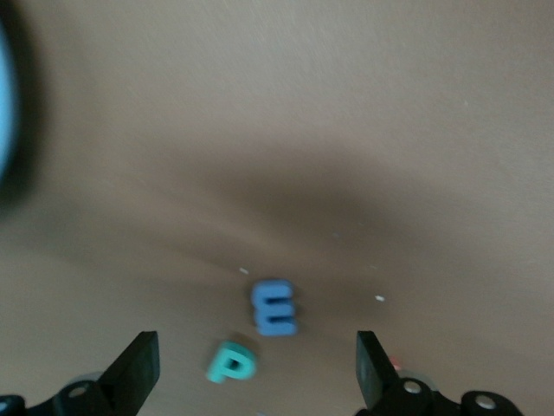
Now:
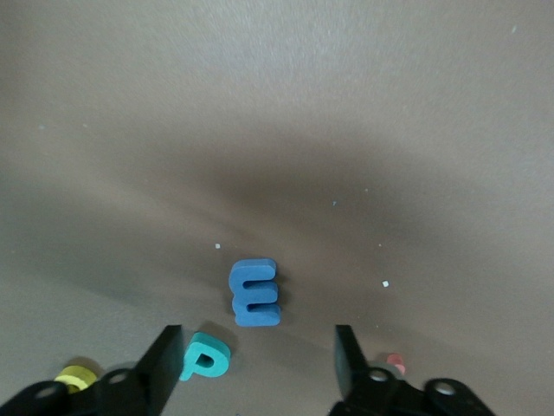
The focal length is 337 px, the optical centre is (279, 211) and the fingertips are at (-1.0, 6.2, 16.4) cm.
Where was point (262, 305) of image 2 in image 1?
[281, 318]
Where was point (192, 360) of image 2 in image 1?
[222, 364]
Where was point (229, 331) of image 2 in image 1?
[253, 340]
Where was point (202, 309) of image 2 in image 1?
[229, 322]
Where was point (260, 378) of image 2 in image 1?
[280, 379]
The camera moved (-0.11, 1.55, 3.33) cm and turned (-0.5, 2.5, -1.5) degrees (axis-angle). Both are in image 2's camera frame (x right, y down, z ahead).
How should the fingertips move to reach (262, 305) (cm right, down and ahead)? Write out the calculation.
Match in image 1: (281, 318)
Lens distortion: small
Corrected for the turn = (281, 318) rotated by (0.5, -2.5, 1.5) degrees = (264, 315)
Parallax in y = 315 - 305 = 10 px
Pixels from centre = 315 - 211 = 104 px
Depth = (focal length * move down - pixels from centre * move ahead) / parallax = (337 * 1.55 - 104 * 3.33) / 10 = (522.35 - 346.32) / 10 = 176.03 / 10 = 17.6 cm
Right of the camera = (x - centre x) * depth / focal length = (262 - 279) * 17.6 / 337 = -0.9 cm
Down from the camera = (y - centre y) * depth / focal length = (305 - 211) * 17.6 / 337 = 4.9 cm
Offset = (right, down, depth) - fingertips = (-0.9, 4.9, 17.6) - (-1.0, 6.2, 16.4) = (0.1, -1.3, 1.2) cm
Between the fingers? maybe
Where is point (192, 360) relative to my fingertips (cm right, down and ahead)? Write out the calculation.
Match in image 1: (222, 364)
Lens distortion: small
Corrected for the turn = (222, 364) rotated by (0.5, -2.5, 1.5) degrees = (203, 360)
Parallax in x = 203 - 192 = 11 px
Pixels from centre = 203 - 279 = -76 px
Depth = (focal length * move right - pixels from centre * move ahead) / parallax = (337 * (-0.11) - (-76) * 3.33) / 11 = (-37.07 - (-253.08)) / 11 = 216.01 / 11 = 19.6 cm
Right of the camera = (x - centre x) * depth / focal length = (192 - 279) * 19.6 / 337 = -5.1 cm
Down from the camera = (y - centre y) * depth / focal length = (360 - 211) * 19.6 / 337 = 8.7 cm
Offset = (right, down, depth) - fingertips = (-5.1, 8.7, 19.6) - (-1.0, 6.2, 16.4) = (-4.1, 2.5, 3.2) cm
Between the fingers? no
